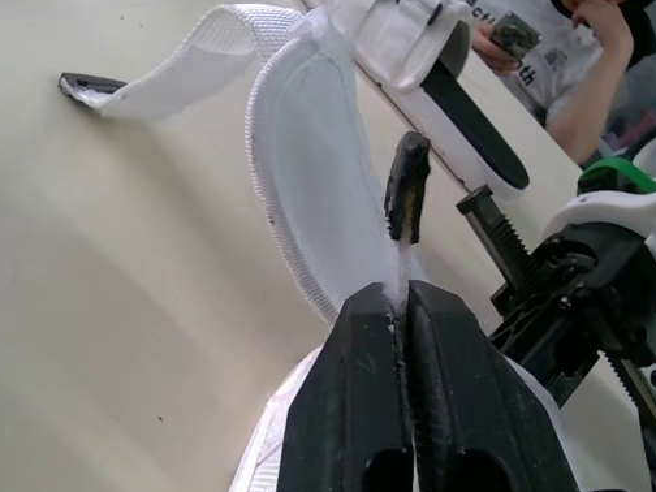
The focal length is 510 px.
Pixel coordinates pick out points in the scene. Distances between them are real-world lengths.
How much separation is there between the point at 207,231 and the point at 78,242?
47 millimetres

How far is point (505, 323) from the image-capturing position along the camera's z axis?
0.622 ft

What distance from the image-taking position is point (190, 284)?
6.83 inches

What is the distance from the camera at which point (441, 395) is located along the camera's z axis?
0.210 ft

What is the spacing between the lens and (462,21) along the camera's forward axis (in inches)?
14.68

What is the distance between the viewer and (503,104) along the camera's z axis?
61.5 cm

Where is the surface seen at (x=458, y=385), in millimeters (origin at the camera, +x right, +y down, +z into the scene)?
(17, 18, 64)

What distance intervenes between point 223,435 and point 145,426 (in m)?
0.023

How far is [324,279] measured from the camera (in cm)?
11.6

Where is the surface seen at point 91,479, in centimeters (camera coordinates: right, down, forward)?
(-5.6, 5.5, 12.1)

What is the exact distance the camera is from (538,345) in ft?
0.563

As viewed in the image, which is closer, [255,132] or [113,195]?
[255,132]

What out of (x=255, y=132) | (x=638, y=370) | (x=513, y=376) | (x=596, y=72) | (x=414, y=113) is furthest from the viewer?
(x=596, y=72)

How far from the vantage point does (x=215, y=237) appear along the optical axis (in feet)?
0.633

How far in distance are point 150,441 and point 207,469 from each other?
1.7 centimetres

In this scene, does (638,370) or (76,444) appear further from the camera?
(638,370)

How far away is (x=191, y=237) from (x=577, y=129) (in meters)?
0.937

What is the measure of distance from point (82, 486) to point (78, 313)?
0.046m

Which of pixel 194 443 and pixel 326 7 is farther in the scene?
pixel 326 7

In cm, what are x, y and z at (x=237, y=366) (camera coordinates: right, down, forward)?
(-2.9, 3.9, 16.5)

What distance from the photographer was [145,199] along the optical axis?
183 mm

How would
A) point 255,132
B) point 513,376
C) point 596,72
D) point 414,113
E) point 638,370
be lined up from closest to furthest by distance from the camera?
point 513,376, point 255,132, point 638,370, point 414,113, point 596,72

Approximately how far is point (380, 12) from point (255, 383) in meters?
0.299
